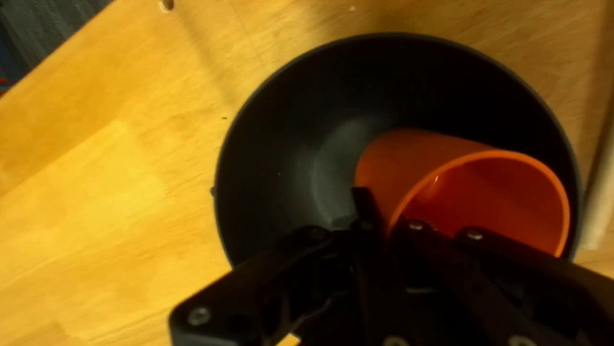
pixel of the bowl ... (273, 139)
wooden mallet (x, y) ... Wooden mallet not found.
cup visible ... Yes.
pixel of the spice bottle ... Not visible.
